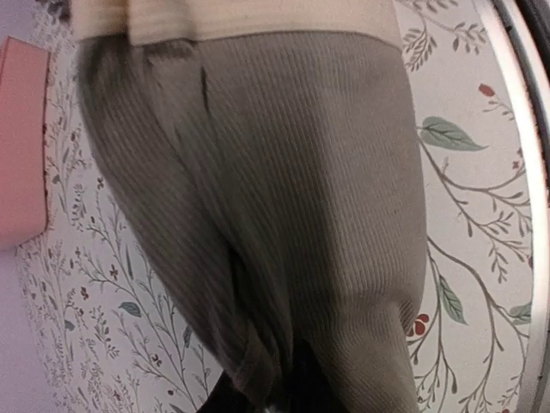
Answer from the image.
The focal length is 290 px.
(1) In image coordinates, is the end effector's position right of the pink divided tray at pixel column 23, row 174? Answer yes or no.
Solution: Yes
(2) Is the straight-line distance from the robot's fingertips to the ribbed grey cloth at pixel column 259, row 157 at most 5.2 cm? Answer yes or no.
Solution: No
(3) If the gripper were moved 47 cm forward, would its fingertips pass beyond the pink divided tray at pixel column 23, row 174? Answer yes or no.
Solution: Yes
